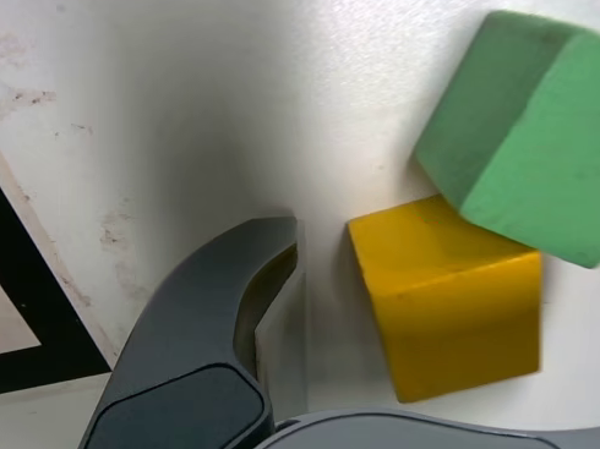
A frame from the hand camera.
Measured horizontally, which is nearer the right border of the photo: the yellow cube @ x=453, y=288 or the green cube @ x=551, y=141?
The green cube.
If I'm facing the camera, should I look to my right or left of the green cube @ x=551, y=141 to find the yellow cube @ x=453, y=288?
Right.
Working up from the photo's lower edge, would the yellow cube @ x=453, y=288 be met sooner than the green cube @ x=551, y=141?
Yes.
